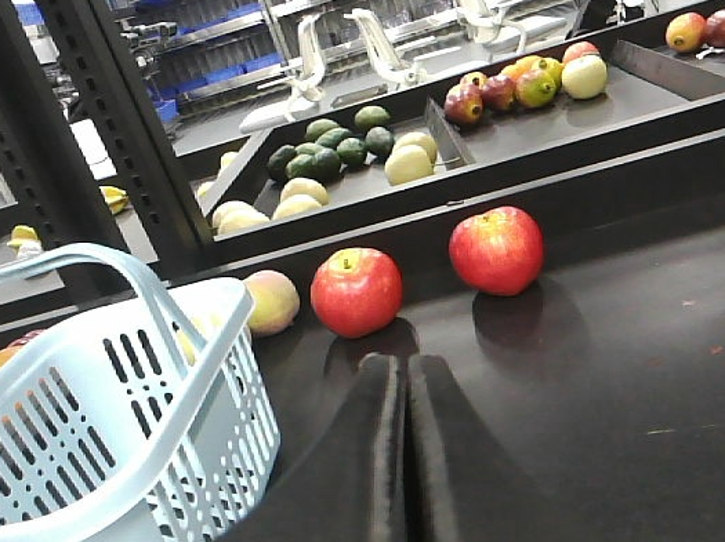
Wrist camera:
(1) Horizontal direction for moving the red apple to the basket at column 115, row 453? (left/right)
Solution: left
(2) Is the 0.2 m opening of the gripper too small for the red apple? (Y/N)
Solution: N
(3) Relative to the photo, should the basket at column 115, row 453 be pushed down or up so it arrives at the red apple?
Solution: up
